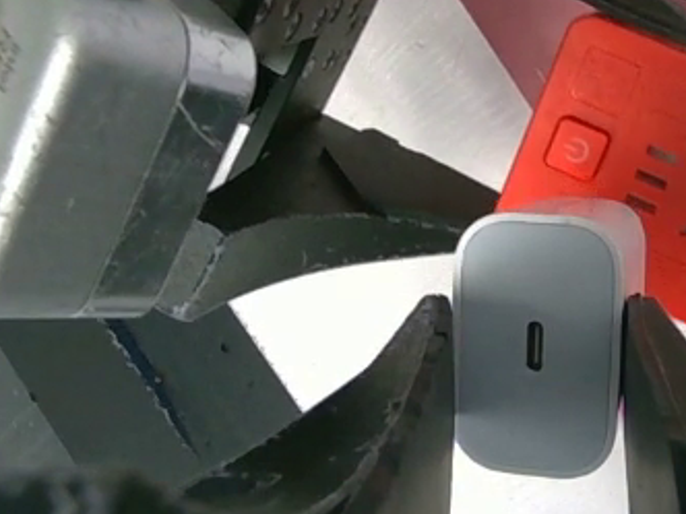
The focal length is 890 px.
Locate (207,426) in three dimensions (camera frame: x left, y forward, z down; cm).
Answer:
(5.5, 41.4, 7.3)

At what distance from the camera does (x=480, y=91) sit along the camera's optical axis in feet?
1.01

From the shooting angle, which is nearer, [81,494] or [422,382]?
[81,494]

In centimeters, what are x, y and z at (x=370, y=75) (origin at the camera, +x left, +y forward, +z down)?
(-1.1, 33.2, -6.7)

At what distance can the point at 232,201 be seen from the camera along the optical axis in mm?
199

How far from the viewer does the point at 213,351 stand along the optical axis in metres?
0.40

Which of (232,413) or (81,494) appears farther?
(232,413)

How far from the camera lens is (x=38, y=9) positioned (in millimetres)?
124

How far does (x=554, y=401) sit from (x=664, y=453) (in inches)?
2.12

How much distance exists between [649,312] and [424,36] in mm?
211

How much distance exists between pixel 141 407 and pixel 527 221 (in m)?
0.33

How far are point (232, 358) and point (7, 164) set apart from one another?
10.68 inches

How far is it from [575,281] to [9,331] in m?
0.38

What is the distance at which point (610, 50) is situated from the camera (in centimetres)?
19.8

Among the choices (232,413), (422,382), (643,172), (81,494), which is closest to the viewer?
(81,494)

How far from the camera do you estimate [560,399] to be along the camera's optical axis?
0.444 feet

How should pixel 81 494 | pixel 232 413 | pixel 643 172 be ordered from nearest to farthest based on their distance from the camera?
1. pixel 81 494
2. pixel 643 172
3. pixel 232 413

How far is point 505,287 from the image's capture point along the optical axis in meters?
0.14

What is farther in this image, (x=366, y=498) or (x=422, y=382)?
(x=422, y=382)

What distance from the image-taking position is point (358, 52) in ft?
1.09

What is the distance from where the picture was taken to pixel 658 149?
0.651 ft

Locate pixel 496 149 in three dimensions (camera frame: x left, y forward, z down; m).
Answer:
(-0.054, 0.311, -0.038)
